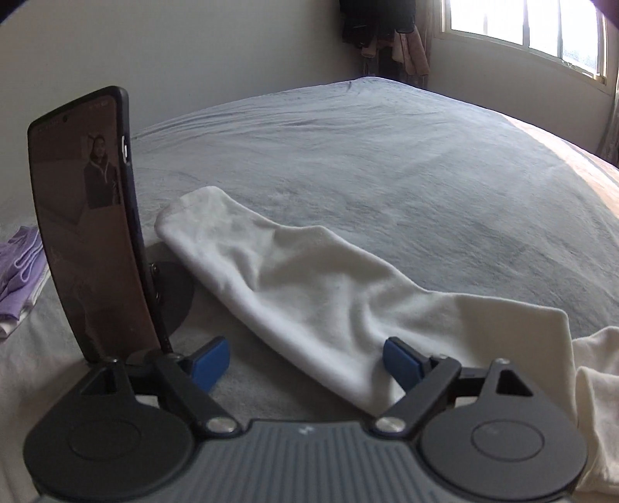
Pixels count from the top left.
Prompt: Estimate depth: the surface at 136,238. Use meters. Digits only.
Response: 0.126

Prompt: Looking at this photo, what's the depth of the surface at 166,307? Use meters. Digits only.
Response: 0.192

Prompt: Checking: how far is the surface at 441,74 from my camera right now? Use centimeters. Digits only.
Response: 168.3

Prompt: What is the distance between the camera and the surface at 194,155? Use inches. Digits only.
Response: 17.1

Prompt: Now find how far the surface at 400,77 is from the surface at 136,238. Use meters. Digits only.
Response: 2.431

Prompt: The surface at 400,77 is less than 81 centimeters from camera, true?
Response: nope

